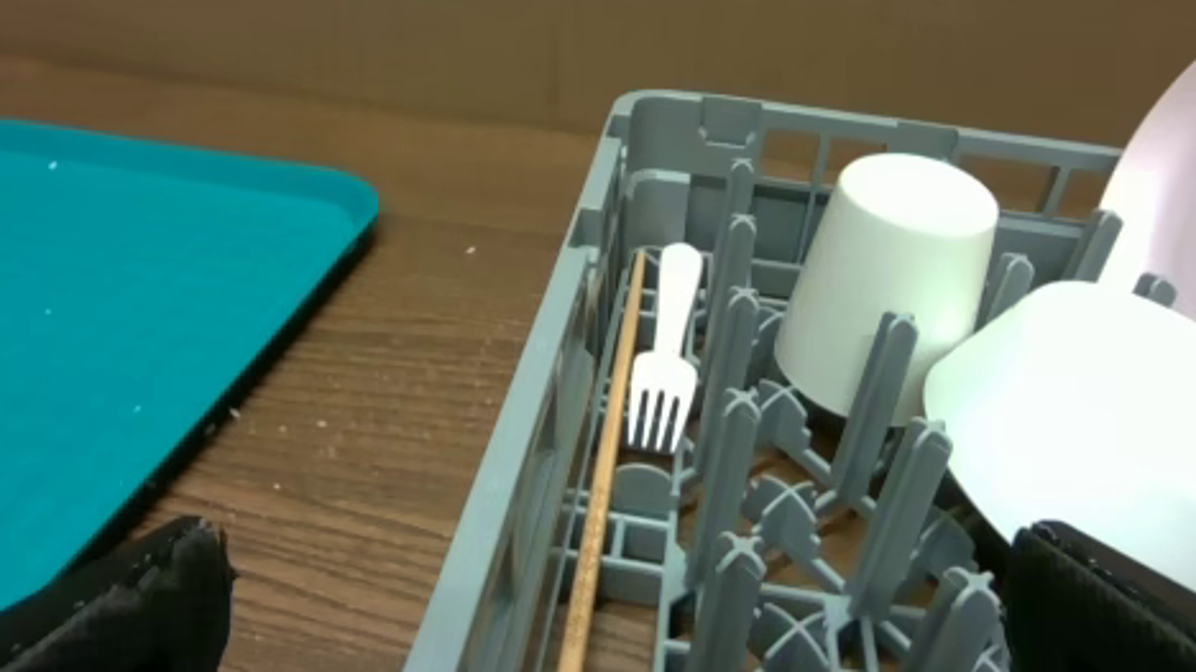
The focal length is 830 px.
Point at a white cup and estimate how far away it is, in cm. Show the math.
Location: (898, 254)
Opposite edges: (847, 411), (936, 161)
Apparent size = √((936 − 847)² + (411 − 161)²) = 265 px
Physical size ≈ 10.0 cm
Distance from the camera = focal length × physical size ÷ apparent size = 830 × 10.0 ÷ 265 = 31.3 cm
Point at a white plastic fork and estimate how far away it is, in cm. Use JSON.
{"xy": [660, 376], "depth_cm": 32.2}
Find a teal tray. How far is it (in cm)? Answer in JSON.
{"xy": [65, 277], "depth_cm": 40.3}
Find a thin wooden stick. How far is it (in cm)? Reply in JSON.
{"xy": [586, 578], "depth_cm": 25.9}
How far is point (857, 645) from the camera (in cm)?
25.4
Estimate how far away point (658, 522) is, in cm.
28.5
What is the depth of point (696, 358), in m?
0.368
